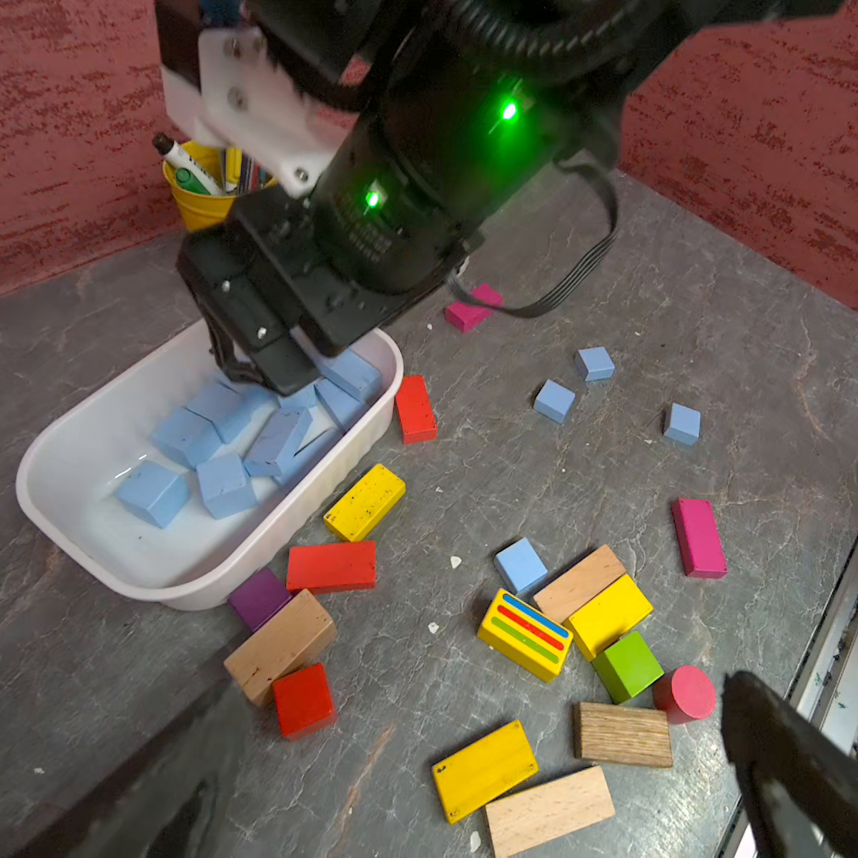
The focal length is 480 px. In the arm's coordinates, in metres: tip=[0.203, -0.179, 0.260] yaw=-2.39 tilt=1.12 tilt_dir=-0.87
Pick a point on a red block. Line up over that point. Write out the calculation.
Red block: at (305, 707)
Going straight down, the gripper lands at: (436, 777)
Offset right in the image ≈ -0.078 m
Offset up in the image ≈ 0.031 m
Image right, in the arm's axes = (cos(yaw), sin(yaw)) = (cos(-2.39), sin(-2.39)) = (-0.731, -0.683)
Image up, in the arm's axes = (-sin(yaw), cos(yaw)) = (0.683, -0.731)
Move = offset right × image right + offset up × image up = -0.078 × (-0.731, -0.683) + 0.031 × (0.683, -0.731) = (0.078, 0.031) m
New position = tip + move = (0.203, -0.179) + (0.078, 0.031) = (0.281, -0.148) m
Distance to move = √(0.078² + 0.031²) = 0.084 m
Lined up before moving (within 0.02 m)? 0.084 ≥ 0.02, so no
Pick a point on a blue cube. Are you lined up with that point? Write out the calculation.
Blue cube: at (152, 492)
Going straight down, the gripper lands at: (436, 777)
Offset right in the image ≈ -0.208 m
Offset up in the image ≈ 0.152 m
Image right, in the arm's axes = (cos(yaw), sin(yaw)) = (cos(-2.39), sin(-2.39)) = (-0.731, -0.683)
Image up, in the arm's axes = (-sin(yaw), cos(yaw)) = (0.683, -0.731)
Move = offset right × image right + offset up × image up = -0.208 × (-0.731, -0.683) + 0.152 × (0.683, -0.731) = (0.256, 0.031) m
New position = tip + move = (0.203, -0.179) + (0.256, 0.031) = (0.459, -0.148) m
Distance to move = √(0.256² + 0.031²) = 0.258 m
Lined up (within 0.02 m)? 0.258 ≥ 0.02, so no
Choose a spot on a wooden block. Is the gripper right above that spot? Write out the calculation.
Wooden block: at (491, 763)
Going straight down, the gripper lands at: (436, 777)
Offset right in the image ≈ 0.033 m
Offset up in the image ≈ 0.006 m
Image right, in the arm's axes = (cos(yaw), sin(yaw)) = (cos(-2.39), sin(-2.39)) = (-0.731, -0.683)
Image up, in the arm's axes = (-sin(yaw), cos(yaw)) = (0.683, -0.731)
Move = offset right × image right + offset up × image up = 0.033 × (-0.731, -0.683) + 0.006 × (0.683, -0.731) = (-0.020, -0.027) m
New position = tip + move = (0.203, -0.179) + (-0.020, -0.027) = (0.183, -0.206) m
Distance to move = √((-0.020)² + (-0.027)²) = 0.034 m
Lined up (within 0.02 m)? 0.034 ≥ 0.02, so no
